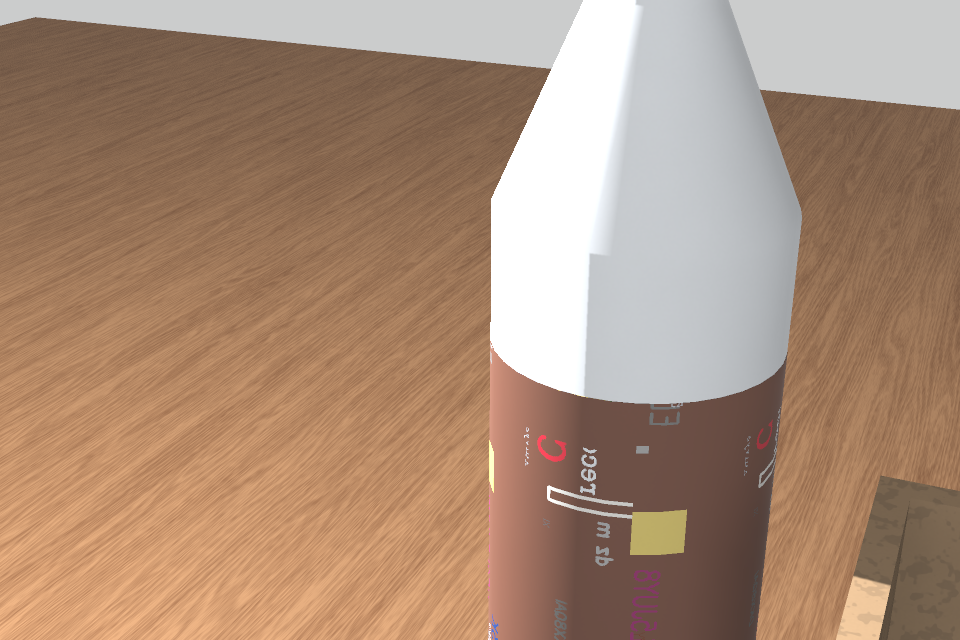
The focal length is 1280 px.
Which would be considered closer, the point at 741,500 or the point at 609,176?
the point at 609,176

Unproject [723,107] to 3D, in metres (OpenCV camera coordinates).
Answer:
(0.054, -0.047, 0.285)

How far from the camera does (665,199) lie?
0.922 feet

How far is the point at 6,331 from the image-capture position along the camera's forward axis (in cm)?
270.7

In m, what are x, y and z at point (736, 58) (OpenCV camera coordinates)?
(0.058, -0.059, 0.289)

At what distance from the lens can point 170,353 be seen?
2.61 metres

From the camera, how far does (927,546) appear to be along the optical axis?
31.8 cm

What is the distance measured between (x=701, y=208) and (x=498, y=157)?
3.64 metres

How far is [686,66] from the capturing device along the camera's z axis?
281mm

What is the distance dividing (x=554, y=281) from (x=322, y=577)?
167.2 centimetres

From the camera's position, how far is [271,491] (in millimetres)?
2121

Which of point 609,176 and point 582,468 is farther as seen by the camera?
point 582,468

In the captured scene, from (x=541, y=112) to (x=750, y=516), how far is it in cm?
11.4

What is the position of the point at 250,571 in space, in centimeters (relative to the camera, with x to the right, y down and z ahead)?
(-34.4, 37.7, 191.2)

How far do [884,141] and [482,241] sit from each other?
1.58m

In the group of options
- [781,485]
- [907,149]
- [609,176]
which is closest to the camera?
[609,176]

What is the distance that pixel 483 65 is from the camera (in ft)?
16.59

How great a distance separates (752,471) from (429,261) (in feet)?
9.14

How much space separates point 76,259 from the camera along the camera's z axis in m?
3.10

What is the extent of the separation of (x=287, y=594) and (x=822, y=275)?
1.67 metres

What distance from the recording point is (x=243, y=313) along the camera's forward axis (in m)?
2.80

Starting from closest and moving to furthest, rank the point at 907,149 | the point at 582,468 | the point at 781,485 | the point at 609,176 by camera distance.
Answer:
the point at 609,176
the point at 582,468
the point at 781,485
the point at 907,149
